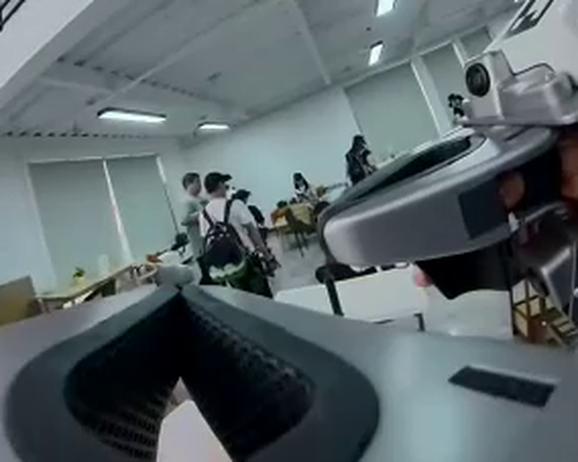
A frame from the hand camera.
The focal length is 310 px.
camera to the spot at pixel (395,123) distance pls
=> 5077 millimetres.
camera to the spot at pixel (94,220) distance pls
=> 4145 millimetres.
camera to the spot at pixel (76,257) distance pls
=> 3731 millimetres.
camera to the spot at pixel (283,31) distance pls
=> 2994 millimetres.
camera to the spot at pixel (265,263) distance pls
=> 2764 millimetres.
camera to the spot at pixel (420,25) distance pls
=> 4350 millimetres.
